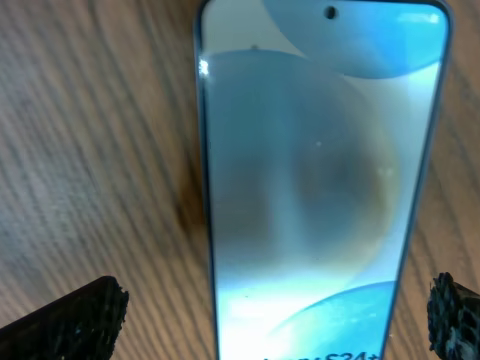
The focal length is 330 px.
wrist view, fingers at the phone at <321, 69>, up or down?
Options: up | down
up
Sideways distance, fingertips to the phone at <321, 69>, in inches?
0.5 inches right
If the hand keeps moving straight where it points, how far until the fingertips are level with the phone at <321, 69>?
Options: 0.1 inches | 0.3 inches | 0.5 inches | 1.1 inches
1.1 inches
